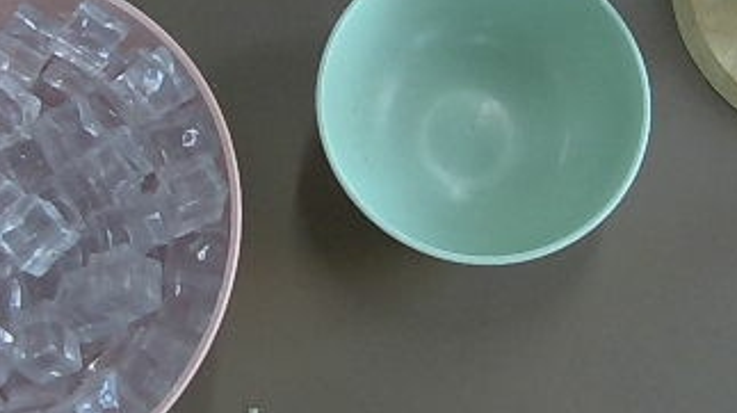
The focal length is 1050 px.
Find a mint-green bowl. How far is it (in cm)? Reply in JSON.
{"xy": [480, 81], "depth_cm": 47.3}
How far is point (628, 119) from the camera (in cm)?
42.9
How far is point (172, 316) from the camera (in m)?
0.397
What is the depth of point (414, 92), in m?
0.472
